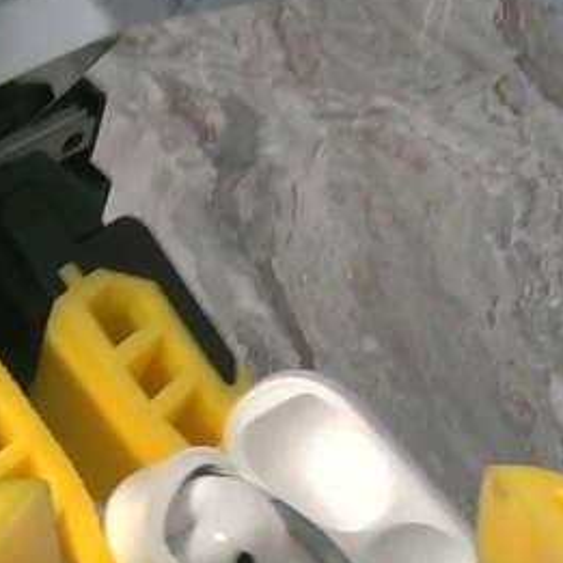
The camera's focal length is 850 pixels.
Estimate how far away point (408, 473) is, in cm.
13.1
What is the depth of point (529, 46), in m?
0.737
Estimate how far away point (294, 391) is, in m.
0.131
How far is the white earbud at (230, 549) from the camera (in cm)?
13.0
